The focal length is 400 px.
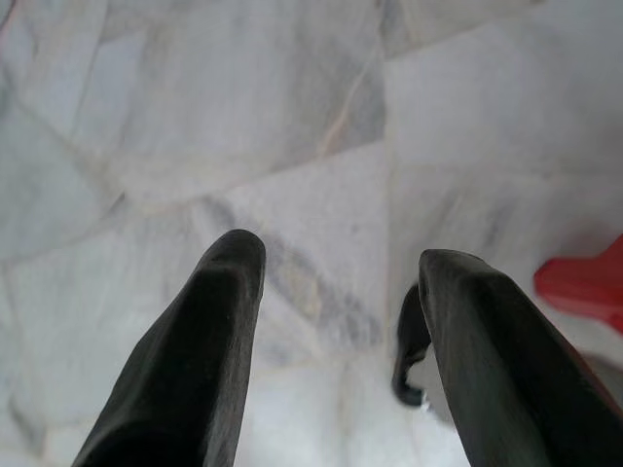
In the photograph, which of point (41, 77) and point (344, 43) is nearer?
point (344, 43)

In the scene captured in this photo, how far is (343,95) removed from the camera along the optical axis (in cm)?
67.2

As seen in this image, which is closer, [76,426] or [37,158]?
[76,426]

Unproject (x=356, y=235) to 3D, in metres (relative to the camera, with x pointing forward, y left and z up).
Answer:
(0.657, -0.070, -0.008)

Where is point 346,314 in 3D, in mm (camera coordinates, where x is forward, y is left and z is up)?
(654, -53, -138)

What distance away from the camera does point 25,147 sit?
32.10 inches

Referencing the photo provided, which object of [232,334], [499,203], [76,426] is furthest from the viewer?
[76,426]

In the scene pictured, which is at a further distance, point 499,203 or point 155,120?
point 155,120

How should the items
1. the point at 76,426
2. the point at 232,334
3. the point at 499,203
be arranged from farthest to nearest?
the point at 76,426, the point at 499,203, the point at 232,334

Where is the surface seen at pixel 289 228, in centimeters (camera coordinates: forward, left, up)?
(67.0, 4.2, 0.5)

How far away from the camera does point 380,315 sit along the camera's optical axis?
2.123 ft

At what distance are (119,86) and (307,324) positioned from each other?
0.590 meters

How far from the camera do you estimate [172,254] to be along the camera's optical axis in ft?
2.284

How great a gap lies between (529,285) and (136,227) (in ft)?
2.222

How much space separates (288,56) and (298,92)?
0.068 m

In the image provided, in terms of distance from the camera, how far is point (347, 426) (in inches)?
25.55

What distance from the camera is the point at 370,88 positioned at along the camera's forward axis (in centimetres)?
66.8

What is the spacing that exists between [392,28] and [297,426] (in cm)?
69.2

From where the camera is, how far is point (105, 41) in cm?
79.6

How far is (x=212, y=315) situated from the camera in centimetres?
6.5

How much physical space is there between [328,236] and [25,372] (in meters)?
0.628

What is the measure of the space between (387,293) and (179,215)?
384 mm

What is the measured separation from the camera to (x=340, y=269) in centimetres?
65.8
